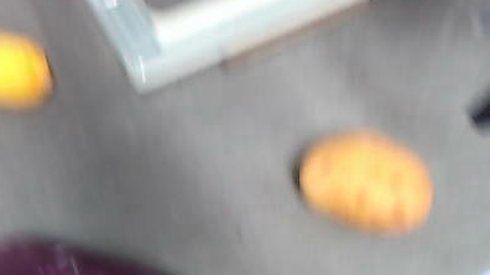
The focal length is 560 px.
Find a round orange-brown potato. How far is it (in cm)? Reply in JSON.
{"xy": [361, 177], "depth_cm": 39.3}
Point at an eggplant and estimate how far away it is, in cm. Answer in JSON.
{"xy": [45, 270], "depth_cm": 34.8}
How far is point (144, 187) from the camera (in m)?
0.419
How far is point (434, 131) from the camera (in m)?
0.447
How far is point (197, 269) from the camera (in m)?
0.399
